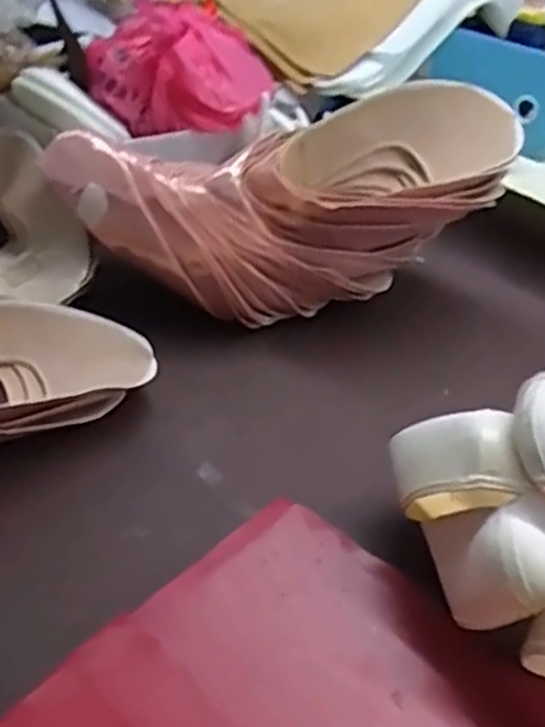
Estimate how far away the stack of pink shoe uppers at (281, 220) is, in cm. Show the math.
Edges: (58, 192), (522, 124)
Physical size ~ 39.1 cm
Apparent size = sqrt((522 - 58)**2 + (192 - 124)**2) = 469 px
Focal length ~ 730 px
Depth = focal length * physical size / apparent size = 730 * 39.1 / 469 = 60.9 cm
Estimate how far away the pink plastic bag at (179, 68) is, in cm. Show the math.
Edges: (87, 72), (270, 72)
Physical size ~ 18.2 cm
Apparent size = 270 - 87 = 183 px
Depth = focal length * physical size / apparent size = 730 * 18.2 / 183 = 72.6 cm
